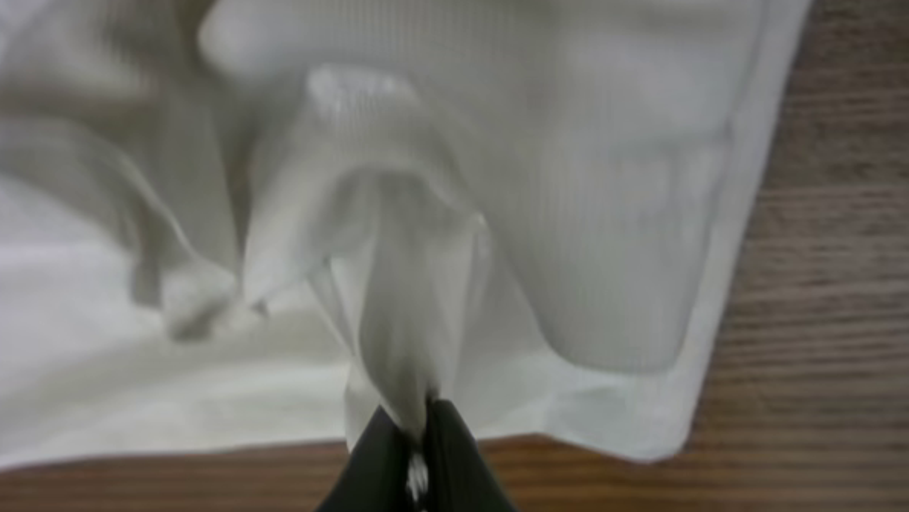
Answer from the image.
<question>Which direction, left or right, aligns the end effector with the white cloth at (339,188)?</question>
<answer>left</answer>
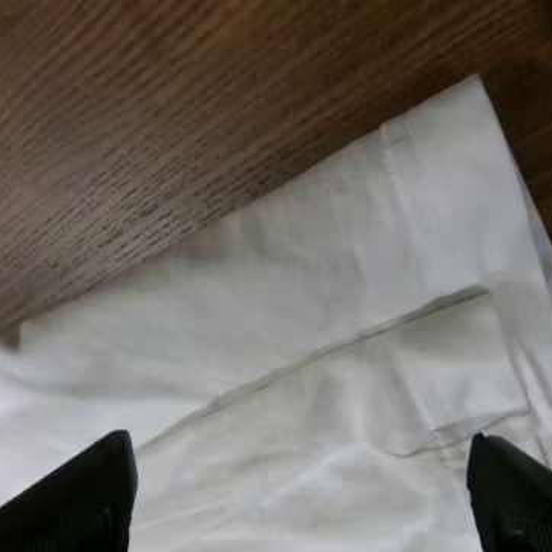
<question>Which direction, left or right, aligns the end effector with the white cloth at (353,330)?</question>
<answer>right</answer>
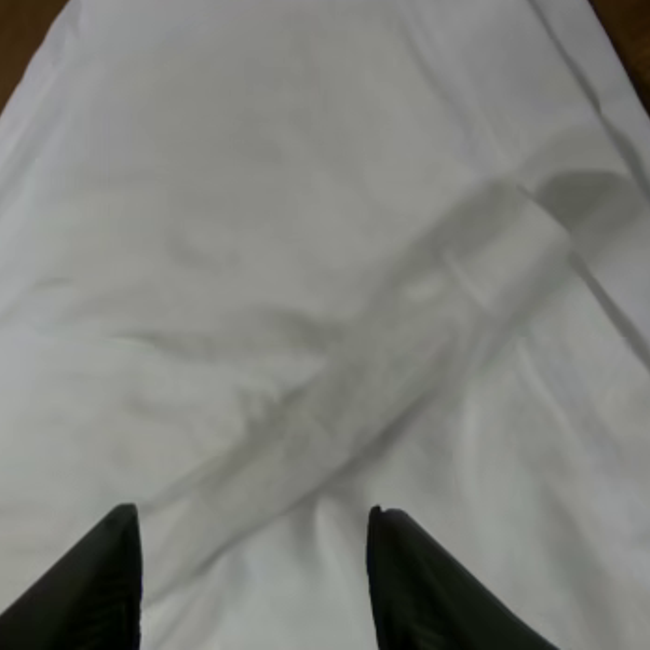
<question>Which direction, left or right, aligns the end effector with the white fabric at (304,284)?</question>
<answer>right</answer>
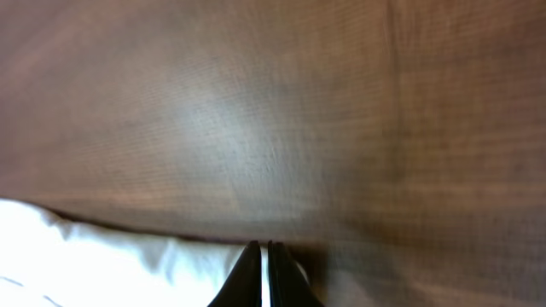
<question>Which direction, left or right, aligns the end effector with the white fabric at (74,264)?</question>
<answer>left</answer>
